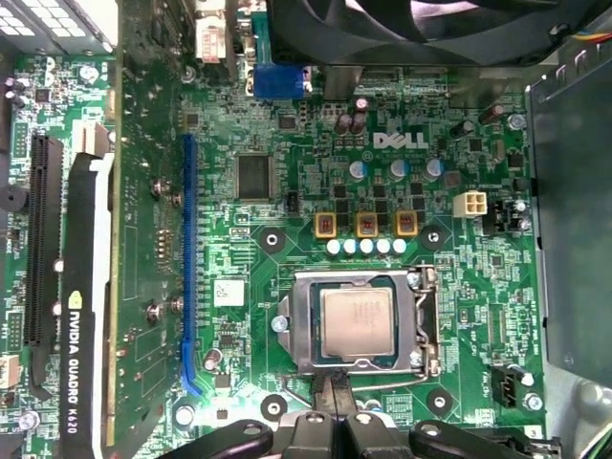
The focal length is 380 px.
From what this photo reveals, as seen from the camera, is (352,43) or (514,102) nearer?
(352,43)

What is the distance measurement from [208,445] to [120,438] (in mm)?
32

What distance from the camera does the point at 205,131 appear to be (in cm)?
17.7

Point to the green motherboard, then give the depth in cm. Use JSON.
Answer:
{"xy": [288, 123], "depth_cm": 17.9}

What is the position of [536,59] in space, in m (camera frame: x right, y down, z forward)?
(0.078, -0.059, 0.127)

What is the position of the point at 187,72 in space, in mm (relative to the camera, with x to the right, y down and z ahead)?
(-56, -76, 177)

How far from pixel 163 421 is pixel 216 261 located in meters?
0.074

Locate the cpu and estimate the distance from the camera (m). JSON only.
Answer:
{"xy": [357, 322], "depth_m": 0.168}

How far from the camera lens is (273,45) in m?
0.116

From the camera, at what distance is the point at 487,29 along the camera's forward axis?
0.397 feet

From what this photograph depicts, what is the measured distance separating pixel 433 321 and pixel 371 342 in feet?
0.103

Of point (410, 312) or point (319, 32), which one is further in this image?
point (410, 312)

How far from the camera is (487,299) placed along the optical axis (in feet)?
0.583

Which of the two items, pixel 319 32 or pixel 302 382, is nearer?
pixel 319 32

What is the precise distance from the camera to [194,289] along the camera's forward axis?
0.167 meters

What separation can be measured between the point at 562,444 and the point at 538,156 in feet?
0.464

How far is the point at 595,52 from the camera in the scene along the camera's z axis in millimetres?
153

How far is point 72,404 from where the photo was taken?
98mm

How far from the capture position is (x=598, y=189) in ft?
0.506
